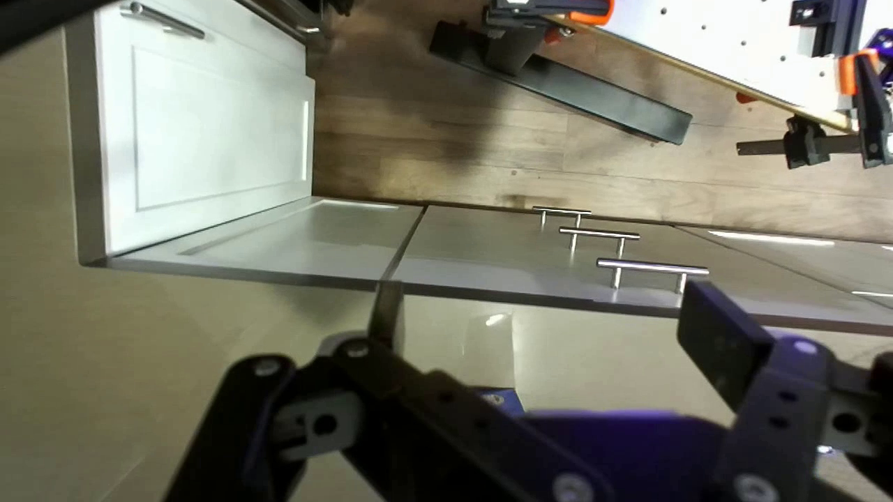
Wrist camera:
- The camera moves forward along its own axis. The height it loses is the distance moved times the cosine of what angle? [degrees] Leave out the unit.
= 12
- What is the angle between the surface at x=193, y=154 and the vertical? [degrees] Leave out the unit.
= 3
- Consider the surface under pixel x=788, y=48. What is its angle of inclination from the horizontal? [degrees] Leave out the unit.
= 2
